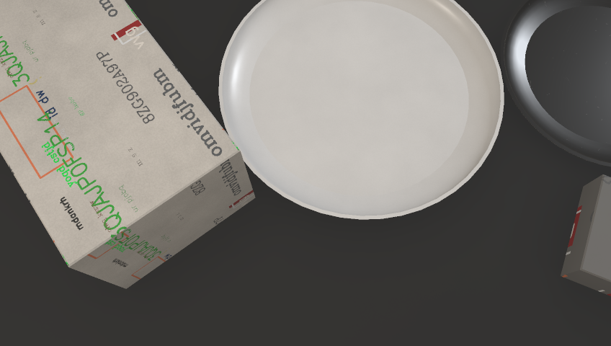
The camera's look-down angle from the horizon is 70°.
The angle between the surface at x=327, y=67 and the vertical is 90°.
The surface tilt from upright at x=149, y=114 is 90°.
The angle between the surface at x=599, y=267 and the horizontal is 0°.
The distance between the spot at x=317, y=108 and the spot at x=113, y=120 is 14 centimetres.
